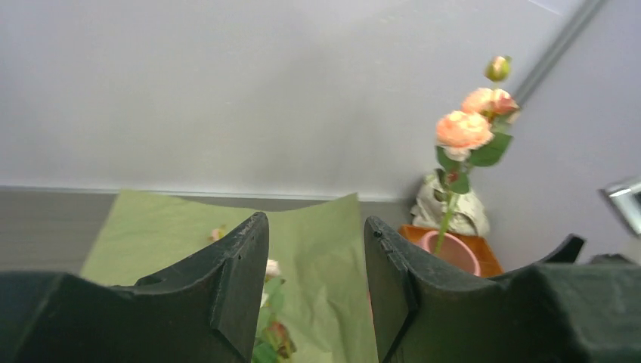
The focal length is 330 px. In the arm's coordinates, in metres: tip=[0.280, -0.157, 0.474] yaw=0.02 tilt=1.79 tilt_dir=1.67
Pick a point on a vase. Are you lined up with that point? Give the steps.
Vase: pixel (457, 255)
Going straight down, the gripper lands: below the image
Error right in the image ≈ 0.283 m
Error up in the image ≈ 0.215 m
Image right, in the arm's axes = (cos(yaw), sin(yaw)) = (cos(0.02), sin(0.02)) = (1.000, 0.020)
Image up, in the arm's axes = (-sin(yaw), cos(yaw)) = (-0.020, 1.000)
Move = error right × image right + error up × image up = 0.283 × (1.000, 0.020) + 0.215 × (-0.020, 1.000) = (0.279, 0.221) m
Target = tip + move = (0.280, -0.157) + (0.279, 0.221) = (0.559, 0.064) m
Length of the move = √(0.279² + 0.221²) = 0.356 m
Lined up (within 0.02 m)? 0.356 ≥ 0.02, so no
